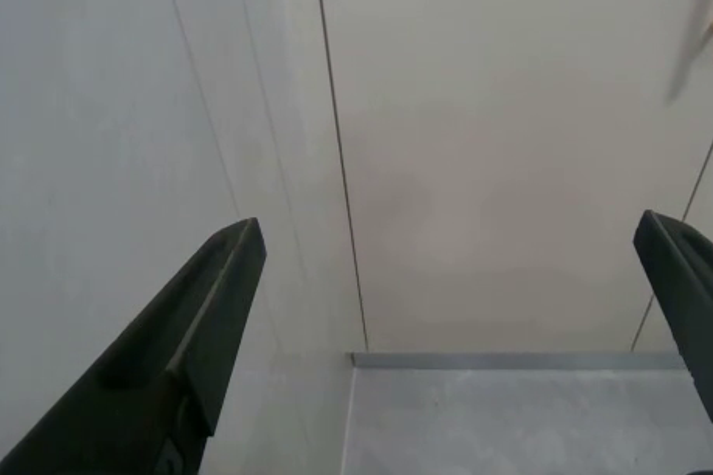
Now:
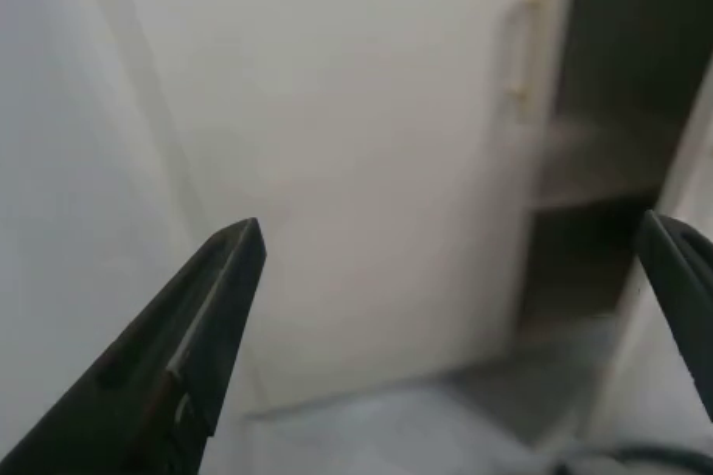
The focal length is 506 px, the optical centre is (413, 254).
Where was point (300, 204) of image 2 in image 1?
[445, 129]
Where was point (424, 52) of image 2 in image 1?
out of view
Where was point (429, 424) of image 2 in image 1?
[531, 411]
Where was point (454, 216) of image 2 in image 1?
[610, 173]
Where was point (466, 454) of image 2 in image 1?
[568, 452]
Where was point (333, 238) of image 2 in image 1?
[472, 175]
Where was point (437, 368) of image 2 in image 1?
[552, 351]
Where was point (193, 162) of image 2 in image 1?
[347, 64]
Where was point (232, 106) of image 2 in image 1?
[396, 4]
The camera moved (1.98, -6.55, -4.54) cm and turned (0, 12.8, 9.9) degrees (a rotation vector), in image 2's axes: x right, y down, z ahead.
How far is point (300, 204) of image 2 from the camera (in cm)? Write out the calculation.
Same point in image 1: (445, 129)
Lens distortion: small
Without the rotation = (445, 129) rotated by (0, -12.8, -9.9) degrees = (309, 133)
Shift in y = 133 − 204 = -71 px
Pixels from centre = 133 − 254 = -121 px
Depth = (focal length × move down − pixels from centre × move ahead) ÷ shift = (506 × (-6.55) − (-121) × (-4.54)) ÷ (-71) = (-3314.3 − 549.34) ÷ (-71) = -3863.64 ÷ (-71) = 54.4 cm
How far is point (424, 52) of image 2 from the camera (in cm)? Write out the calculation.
Same point in image 1: out of view, so can't triangulate
Depth ≈ 47.5 cm
